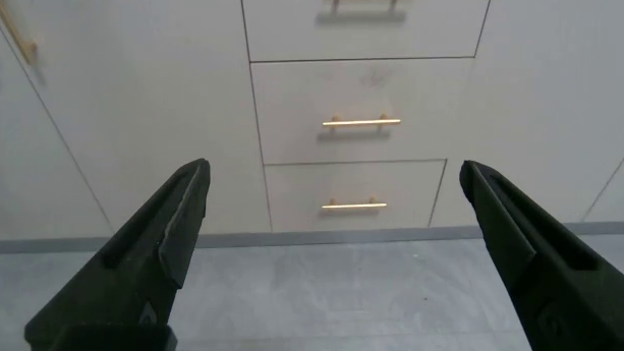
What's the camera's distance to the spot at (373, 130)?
691 mm
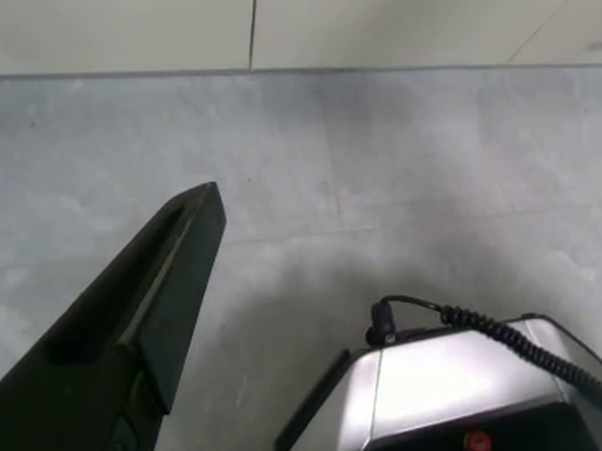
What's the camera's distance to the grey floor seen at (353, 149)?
859 mm
